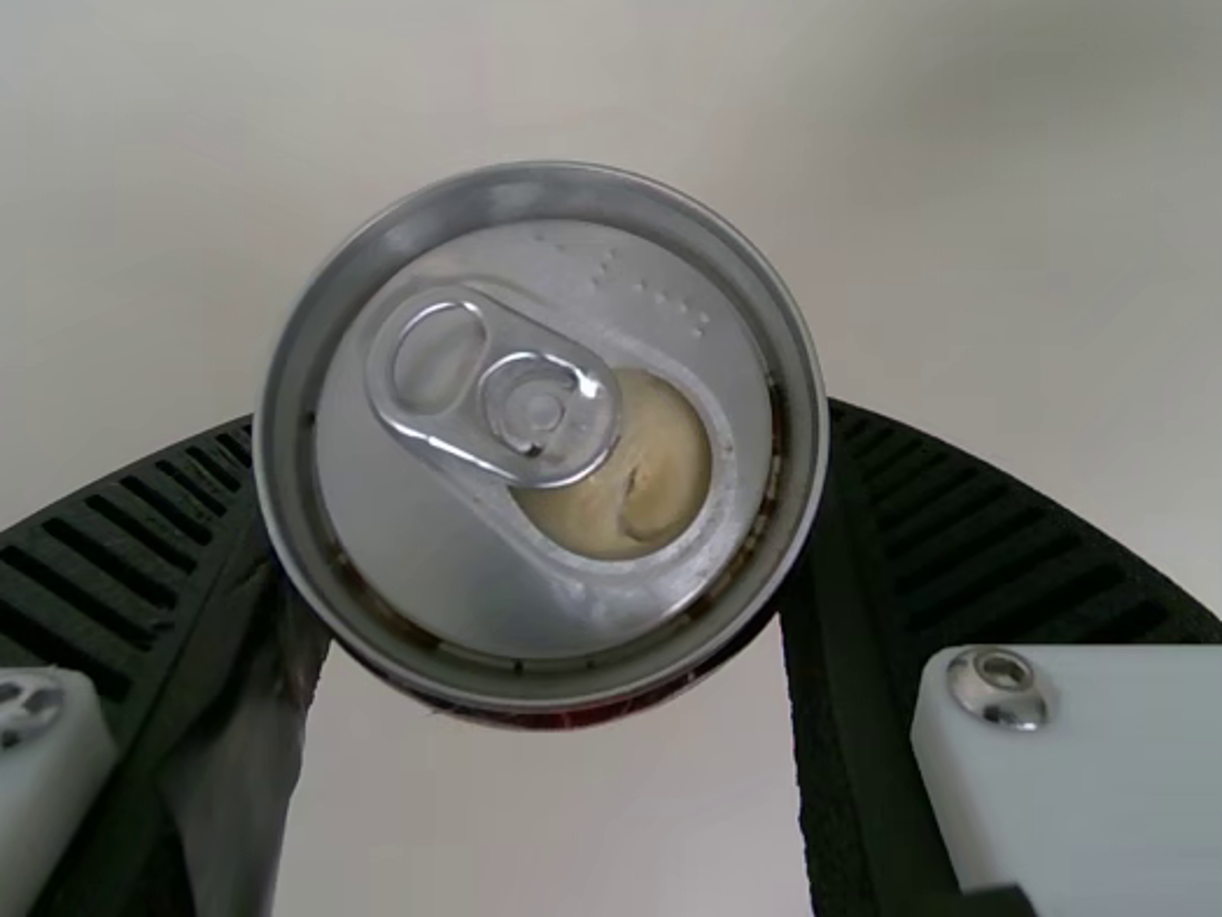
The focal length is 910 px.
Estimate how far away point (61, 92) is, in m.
0.320
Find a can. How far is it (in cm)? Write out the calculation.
Location: (427, 535)
Opposite edges: (415, 694), (668, 187)
Span in the image = √((668 - 415)² + (694 - 187)²) = 567 px
True span ≈ 6.2 cm
Depth = focal length · true span / span in the image = 910 · 6.2 / 567 = 10.0 cm
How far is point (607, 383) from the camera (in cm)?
10.0
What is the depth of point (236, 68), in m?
0.327
